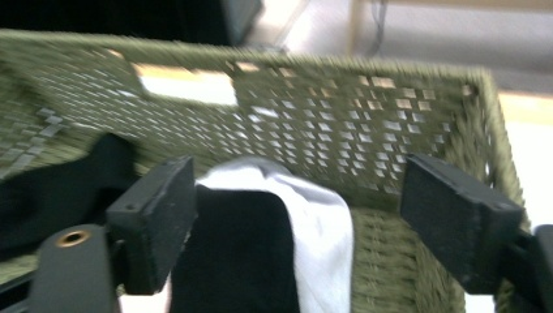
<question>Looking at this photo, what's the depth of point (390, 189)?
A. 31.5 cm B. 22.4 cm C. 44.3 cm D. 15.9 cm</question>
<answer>B</answer>
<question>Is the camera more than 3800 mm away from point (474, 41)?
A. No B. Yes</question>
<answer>A</answer>
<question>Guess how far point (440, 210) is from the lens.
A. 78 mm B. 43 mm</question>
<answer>A</answer>
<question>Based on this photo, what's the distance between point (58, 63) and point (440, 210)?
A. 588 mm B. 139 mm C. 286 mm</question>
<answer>C</answer>
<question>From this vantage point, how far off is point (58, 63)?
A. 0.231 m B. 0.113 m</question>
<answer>A</answer>
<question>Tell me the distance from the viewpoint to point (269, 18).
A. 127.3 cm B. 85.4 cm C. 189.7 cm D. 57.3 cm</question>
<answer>C</answer>
